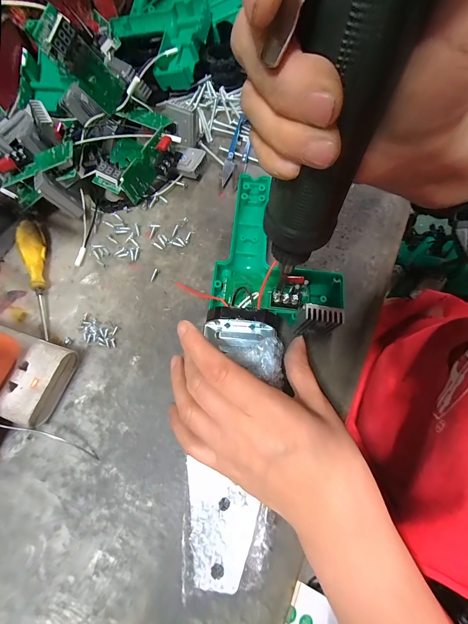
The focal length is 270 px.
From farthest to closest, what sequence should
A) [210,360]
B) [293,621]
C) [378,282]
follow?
1. [378,282]
2. [293,621]
3. [210,360]

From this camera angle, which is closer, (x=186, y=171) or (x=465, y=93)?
(x=465, y=93)

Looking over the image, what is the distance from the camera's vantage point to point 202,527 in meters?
0.19

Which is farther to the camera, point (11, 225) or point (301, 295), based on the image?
point (11, 225)

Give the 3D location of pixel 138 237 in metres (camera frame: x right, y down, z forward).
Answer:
(-0.105, -0.082, 0.292)

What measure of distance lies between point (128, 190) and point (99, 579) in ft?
1.06

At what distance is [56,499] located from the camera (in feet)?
0.68

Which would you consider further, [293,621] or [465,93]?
[293,621]

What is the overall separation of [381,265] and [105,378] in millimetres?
290

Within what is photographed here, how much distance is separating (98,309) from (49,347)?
2.17 inches

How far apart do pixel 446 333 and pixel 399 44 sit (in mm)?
310

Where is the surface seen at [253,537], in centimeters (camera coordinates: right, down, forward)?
(1.3, 15.4, 19.0)

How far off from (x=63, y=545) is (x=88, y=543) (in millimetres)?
18

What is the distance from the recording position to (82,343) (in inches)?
9.86

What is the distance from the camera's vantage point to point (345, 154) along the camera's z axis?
0.14m

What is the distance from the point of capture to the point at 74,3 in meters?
0.37

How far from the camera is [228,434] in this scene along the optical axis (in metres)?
0.17

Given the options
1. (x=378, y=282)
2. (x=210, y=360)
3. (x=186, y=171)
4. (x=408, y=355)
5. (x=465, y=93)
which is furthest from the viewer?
(x=408, y=355)

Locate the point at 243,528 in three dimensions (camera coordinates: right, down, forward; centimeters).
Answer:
(0.6, 14.7, 18.9)

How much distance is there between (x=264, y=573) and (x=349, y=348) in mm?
179

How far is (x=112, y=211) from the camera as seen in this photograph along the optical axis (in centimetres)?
30.1

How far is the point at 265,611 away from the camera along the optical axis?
0.19m

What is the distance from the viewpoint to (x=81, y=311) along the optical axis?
0.857ft
